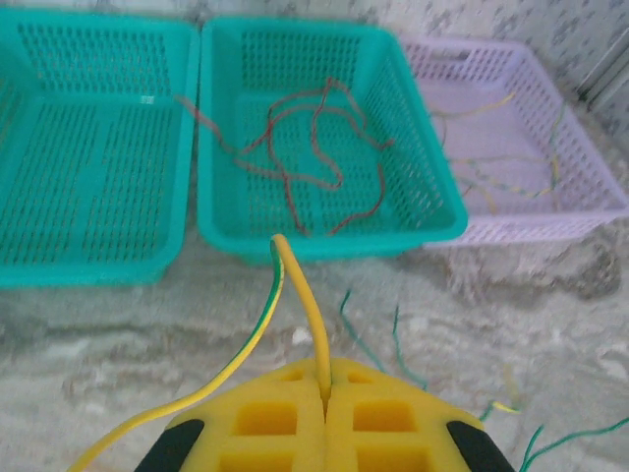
From where the picture was taken, point (553, 51) is about 662 millimetres away.
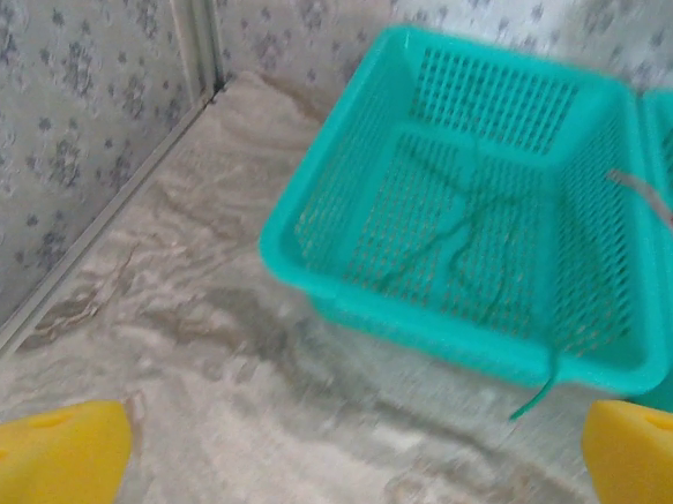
From where the picture was taken, point (570, 322) is about 352 millimetres away.
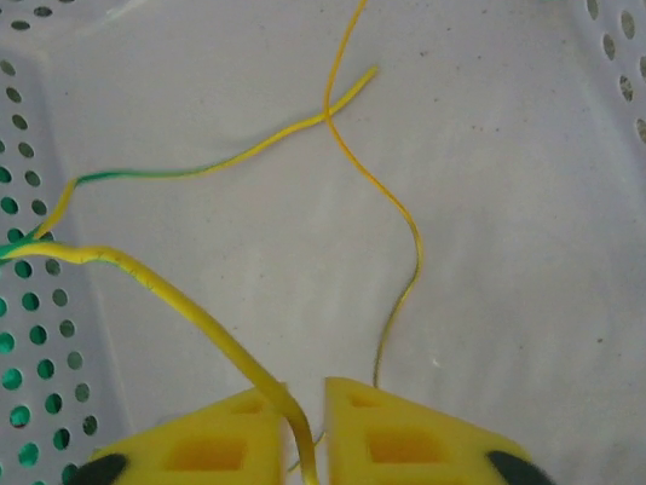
From where the picture was taken, point (547, 61) is about 173 millimetres away.
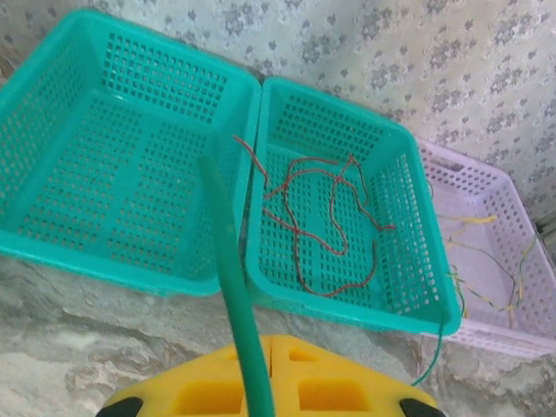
From where the picture was taken, point (59, 25) is about 469 millimetres away.
